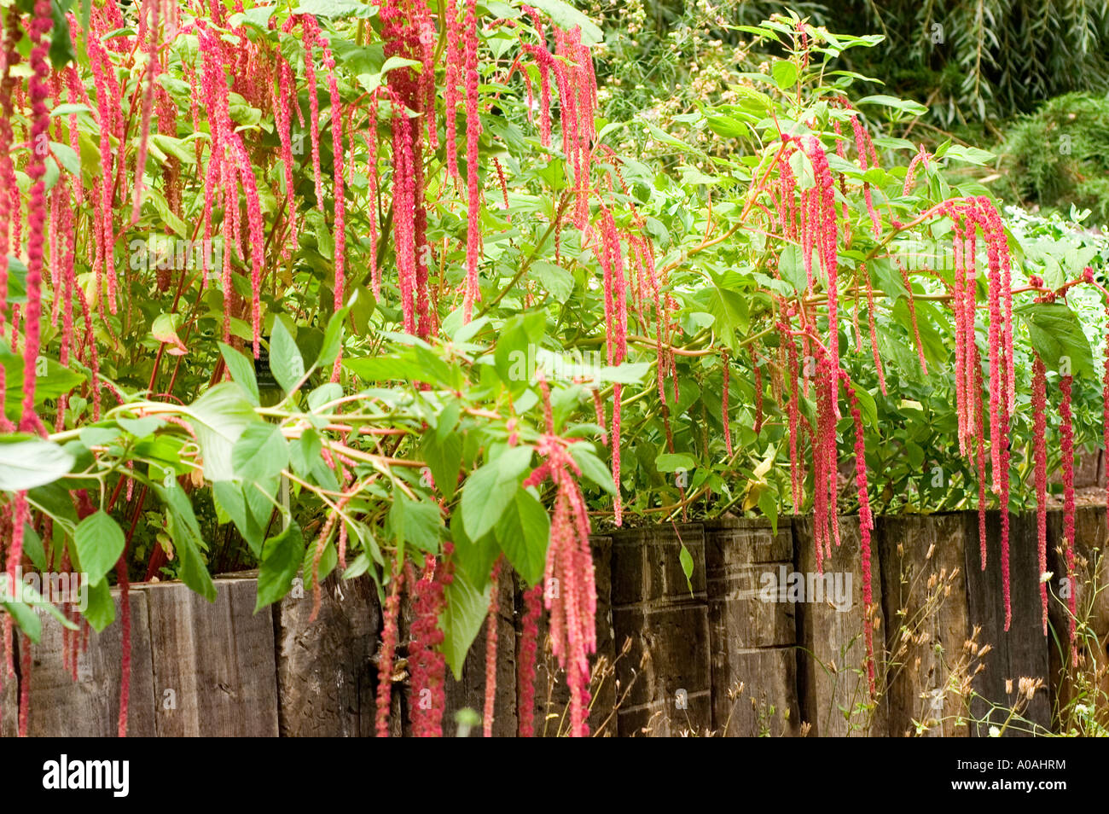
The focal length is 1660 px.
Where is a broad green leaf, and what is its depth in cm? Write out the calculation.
Location: (461, 620)
Opposite edges: (455, 677), (468, 578)
Apparent size = sqrt((468 - 455)^2 + (677 - 578)^2) = 100 px
True size ≈ 10.8 cm
Distance from the camera = focal length * true size / apparent size = 1660 * 10.8 / 100 = 179.3 cm
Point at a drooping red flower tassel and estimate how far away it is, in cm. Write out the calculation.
Location: (864, 528)
Opposite edges: (844, 373), (873, 696)
Apparent size = sqrt((873 - 844)^2 + (696 - 373)^2) = 324 px
True size ≈ 43.1 cm
Distance from the camera = focal length * true size / apparent size = 1660 * 43.1 / 324 = 220.8 cm
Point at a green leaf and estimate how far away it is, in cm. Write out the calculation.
Location: (187, 540)
Opposite edges: (169, 487), (207, 600)
Apparent size = sqrt((207 - 169)^2 + (600 - 487)^2) = 119 px
True size ≈ 12.9 cm
Distance from the camera = focal length * true size / apparent size = 1660 * 12.9 / 119 = 179.9 cm
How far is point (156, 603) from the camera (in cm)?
215.3
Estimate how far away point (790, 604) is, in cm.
289.8
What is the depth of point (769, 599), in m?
2.866
